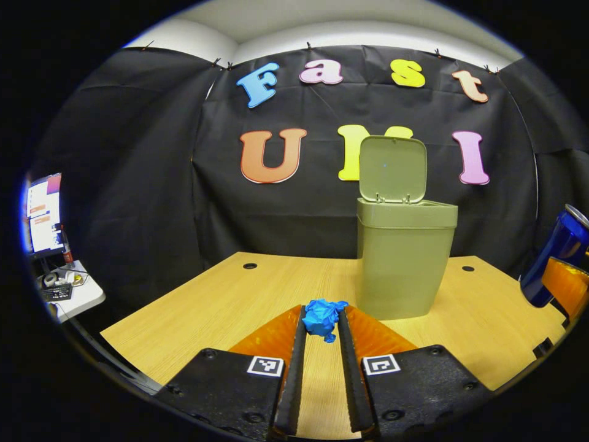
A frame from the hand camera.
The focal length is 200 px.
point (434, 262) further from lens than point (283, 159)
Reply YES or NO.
NO

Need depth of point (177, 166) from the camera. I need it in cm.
74.4 centimeters

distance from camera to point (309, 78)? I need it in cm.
72.9 centimeters

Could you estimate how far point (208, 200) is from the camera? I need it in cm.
86.5 centimeters

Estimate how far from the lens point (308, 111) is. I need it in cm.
76.5 centimeters

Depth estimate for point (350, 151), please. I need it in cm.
75.4 centimeters

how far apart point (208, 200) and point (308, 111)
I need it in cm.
65.3 centimeters

